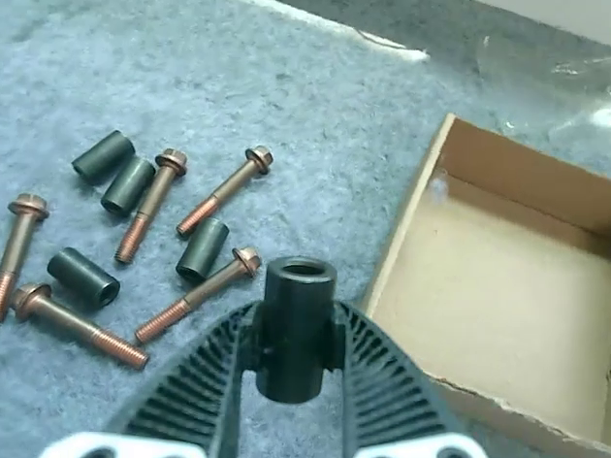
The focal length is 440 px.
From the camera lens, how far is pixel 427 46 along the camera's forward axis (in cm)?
37.0

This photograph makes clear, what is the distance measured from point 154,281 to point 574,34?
42.4 cm

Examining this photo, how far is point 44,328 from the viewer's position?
0.754ft

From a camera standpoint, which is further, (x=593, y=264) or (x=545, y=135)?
(x=545, y=135)

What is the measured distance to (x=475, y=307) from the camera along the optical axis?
256 millimetres

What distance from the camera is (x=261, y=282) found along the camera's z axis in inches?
9.96

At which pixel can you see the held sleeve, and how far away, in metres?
(299, 303), 0.109 metres

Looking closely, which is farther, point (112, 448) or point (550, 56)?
point (550, 56)

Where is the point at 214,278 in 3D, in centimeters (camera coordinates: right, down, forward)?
(-5.0, 2.7, 24.2)

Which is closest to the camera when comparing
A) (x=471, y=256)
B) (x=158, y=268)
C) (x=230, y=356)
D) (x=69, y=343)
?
(x=230, y=356)

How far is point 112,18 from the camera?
34.5 cm

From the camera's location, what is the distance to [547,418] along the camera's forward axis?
0.753 ft

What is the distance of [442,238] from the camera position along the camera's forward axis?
0.910 feet

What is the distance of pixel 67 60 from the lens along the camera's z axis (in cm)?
31.9

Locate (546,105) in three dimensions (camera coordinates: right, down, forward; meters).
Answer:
(0.193, -0.099, 0.347)

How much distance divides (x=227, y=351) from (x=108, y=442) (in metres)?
0.036

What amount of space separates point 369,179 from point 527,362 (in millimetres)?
146

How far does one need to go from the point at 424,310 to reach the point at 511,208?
102mm
